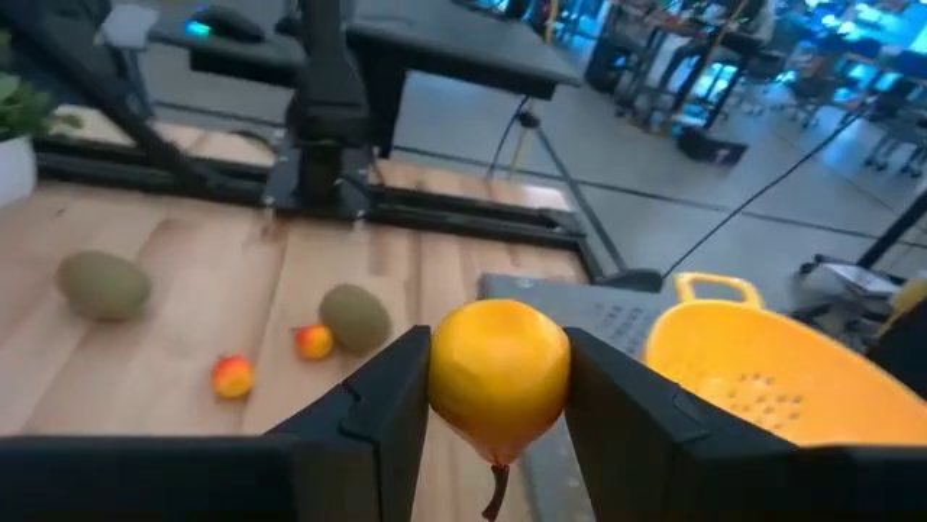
Q: If arms enter from the left and right edges of the photo and the nearer arm always does the grasp, should the right arm take the plant at (26,116)?
A: no
Q: If I pad the canvas so the small round orange fruit at (313,335) ends up centred, which side needs the extra padding, right or left?
A: left
Q: Advising a photographer using on-camera flash on two matching objects: which risks being overexposed, the plant at (26,116) or the small yellow-orange round fruit at (500,345)?
A: the small yellow-orange round fruit
Q: If the camera faces along -z, as in OpenGL, which would have the smaller z coordinate, the small yellow-orange round fruit at (500,345) or the small round orange fruit at (313,335)?
A: the small round orange fruit
Q: If the small round orange fruit at (313,335) were nudged slightly to the right in the image, would the gap between it and the small yellow-orange round fruit at (500,345) in the photo shrink?
A: yes
Q: With x counting up from the image's left edge, would assigning the plant at (26,116)'s x to the small yellow-orange round fruit at (500,345) by mistake give an x that is too large or too small?
A: too small
